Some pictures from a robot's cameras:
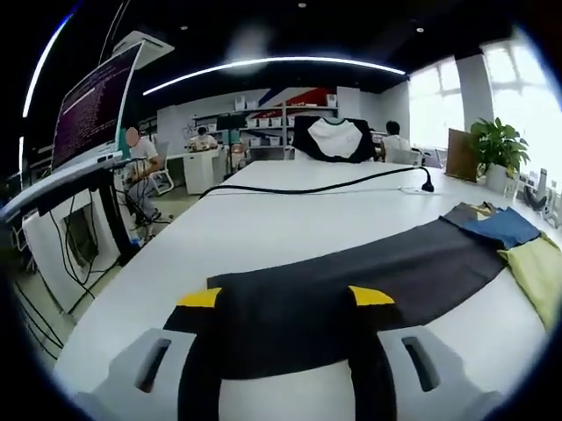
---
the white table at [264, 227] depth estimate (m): 0.2
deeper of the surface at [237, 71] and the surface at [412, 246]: surface at [237, 71]
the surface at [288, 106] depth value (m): 4.5
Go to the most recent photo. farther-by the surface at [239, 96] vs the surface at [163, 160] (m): 2.9
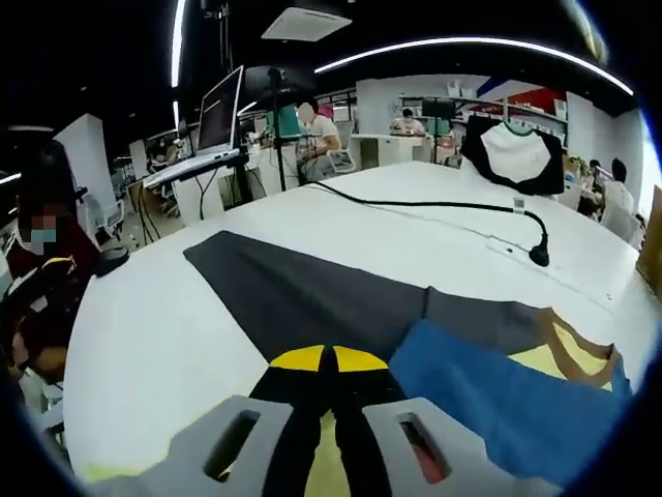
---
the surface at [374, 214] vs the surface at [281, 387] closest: surface at [281, 387]
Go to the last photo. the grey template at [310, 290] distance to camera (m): 0.2
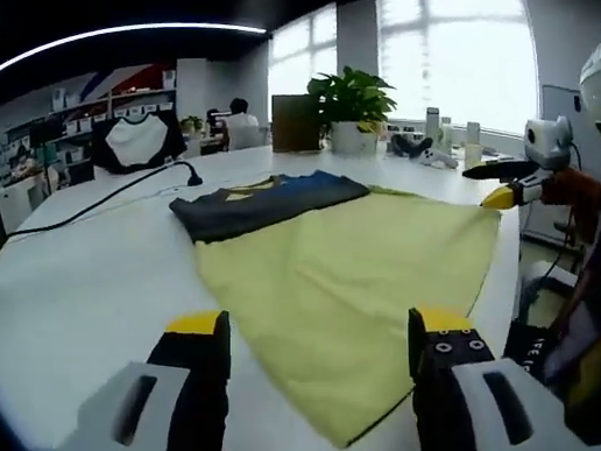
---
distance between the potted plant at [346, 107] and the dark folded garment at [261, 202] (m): 0.7
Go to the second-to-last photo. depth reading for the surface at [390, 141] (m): 2.9
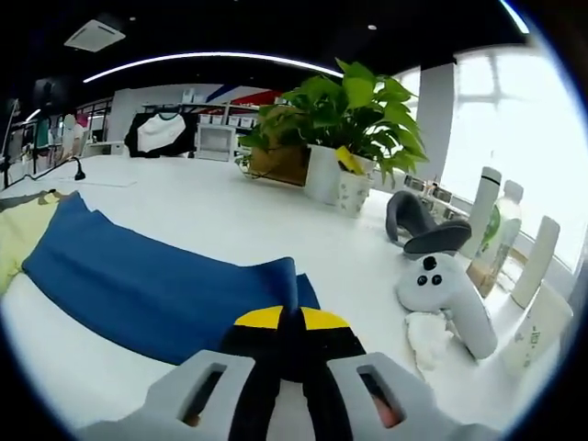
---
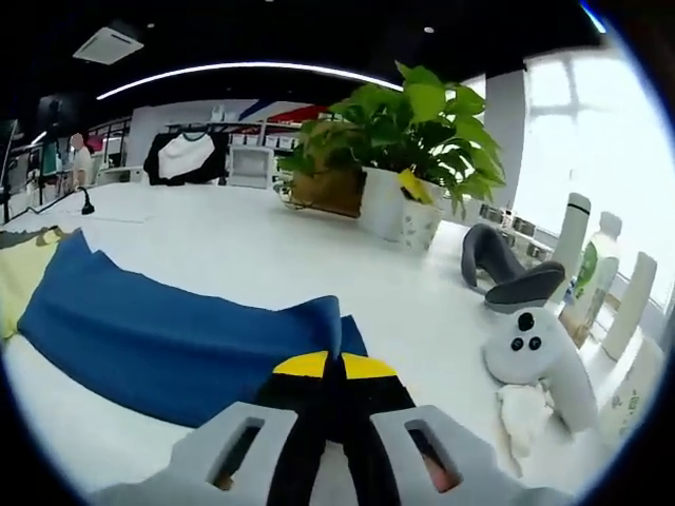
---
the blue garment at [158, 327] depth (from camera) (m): 0.1
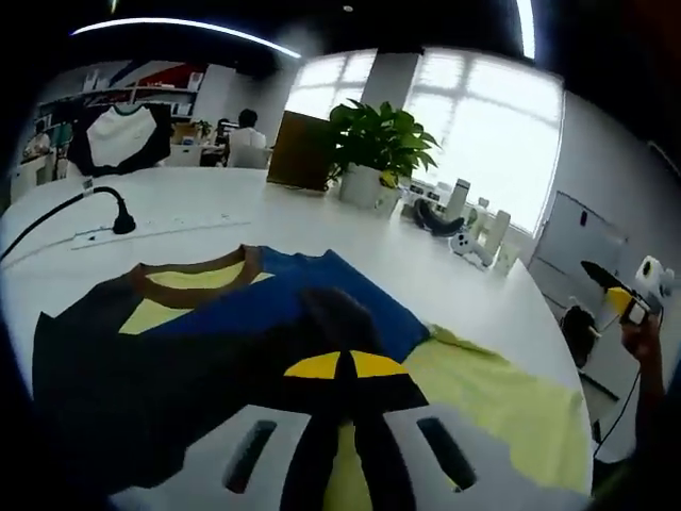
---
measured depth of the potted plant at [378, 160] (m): 0.7
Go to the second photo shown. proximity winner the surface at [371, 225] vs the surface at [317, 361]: surface at [317, 361]
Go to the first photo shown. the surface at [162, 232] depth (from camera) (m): 0.2
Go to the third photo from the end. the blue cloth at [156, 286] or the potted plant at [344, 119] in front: blue cloth
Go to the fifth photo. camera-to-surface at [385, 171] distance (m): 0.4
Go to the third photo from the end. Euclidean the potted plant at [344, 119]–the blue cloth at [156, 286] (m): 0.4
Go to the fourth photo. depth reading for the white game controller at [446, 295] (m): 0.1
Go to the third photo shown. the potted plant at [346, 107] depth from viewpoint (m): 0.9
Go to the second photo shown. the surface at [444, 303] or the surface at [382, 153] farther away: surface at [382, 153]
